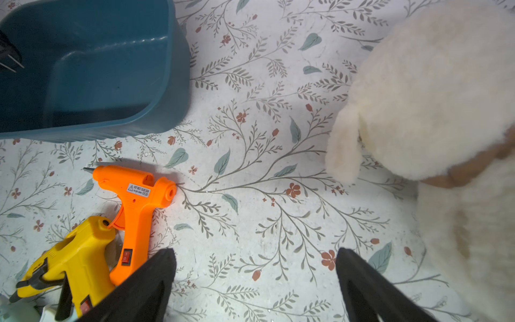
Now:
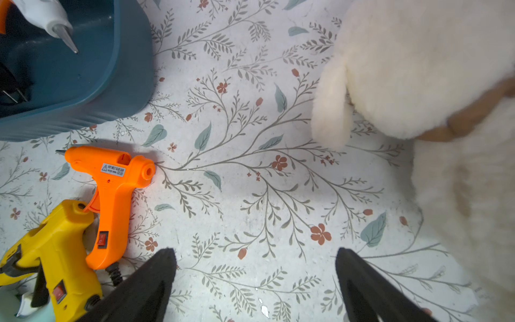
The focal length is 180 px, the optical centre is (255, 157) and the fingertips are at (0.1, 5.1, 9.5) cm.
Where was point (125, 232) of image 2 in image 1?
[146, 249]
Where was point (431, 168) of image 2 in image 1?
[434, 210]
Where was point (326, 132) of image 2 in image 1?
[339, 169]
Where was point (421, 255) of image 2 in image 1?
[425, 285]
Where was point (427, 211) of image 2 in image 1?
[430, 247]
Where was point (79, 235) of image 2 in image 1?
[102, 250]
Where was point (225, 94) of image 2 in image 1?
[244, 123]
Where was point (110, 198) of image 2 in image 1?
[135, 217]
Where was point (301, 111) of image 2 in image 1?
[314, 143]
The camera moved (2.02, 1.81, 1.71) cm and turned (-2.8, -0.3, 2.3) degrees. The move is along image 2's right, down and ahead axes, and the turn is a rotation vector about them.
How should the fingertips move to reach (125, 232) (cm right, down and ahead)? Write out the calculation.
Same point in image 1: (146, 249)
Lens distortion: small
Corrected for the turn = (146, 249) rotated by (2.8, 0.3, -2.3) degrees = (153, 242)
Shift in x = 153 - 125 = 28 px
Pixels from centre = 153 - 255 = -102 px
Depth = (focal length × move right - pixels from centre × move ahead) / shift = (180 × 2.02 - (-102) × 1.71) / 28 = (363.6 - (-174.42)) / 28 = 538.02 / 28 = 19.2 cm
Right of the camera ≈ -13.8 cm
Down from the camera ≈ 7.5 cm
From the fingertips = (right, down, depth) - fingertips = (-13.8, 7.5, 19.2) - (0.1, 5.1, 9.5) = (-13.9, 2.4, 9.7) cm
Would the fingertips close on that exact spot? no
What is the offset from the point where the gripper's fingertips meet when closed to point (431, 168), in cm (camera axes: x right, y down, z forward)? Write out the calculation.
Same point in image 1: (434, 210)
Lens distortion: small, but non-square pixels can throw off triangulation
Estimated depth ≈ 11.9 cm
Right of the camera = (x - centre x) × depth / focal length = (431 - 255) × 11.9 / 180 = 11.6 cm
Down from the camera = (y - centre y) × depth / focal length = (168 - 157) × 11.9 / 180 = 0.7 cm
From the fingertips = (right, down, depth) - fingertips = (11.6, 0.7, 11.9) - (0.1, 5.1, 9.5) = (11.5, -4.4, 2.4) cm
Would the fingertips close on that exact spot? no
